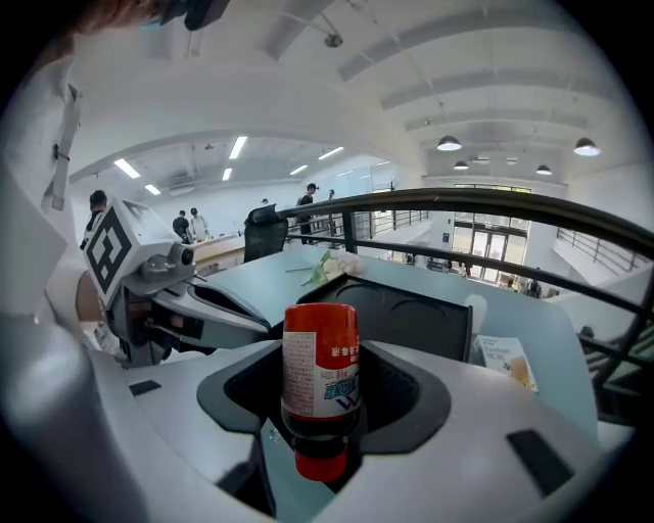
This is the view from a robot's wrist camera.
> How much distance separates the camera from the small bottle seen at column 320, row 373 in mm? Answer in JSON.
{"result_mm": 67}
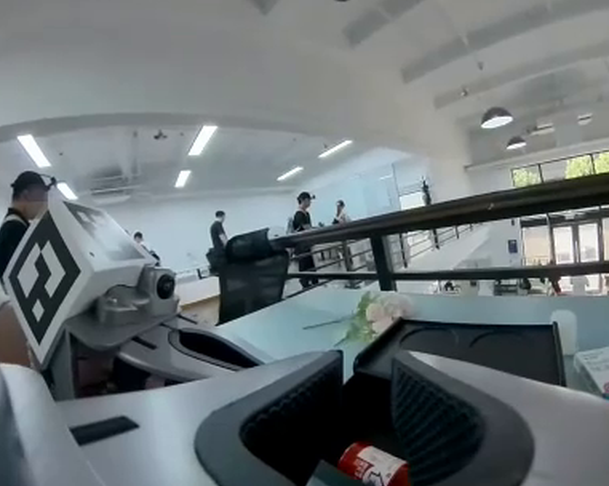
> How much distance separates the camera from the point at column 390, row 285 in mm? Answer in JSON.
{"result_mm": 876}
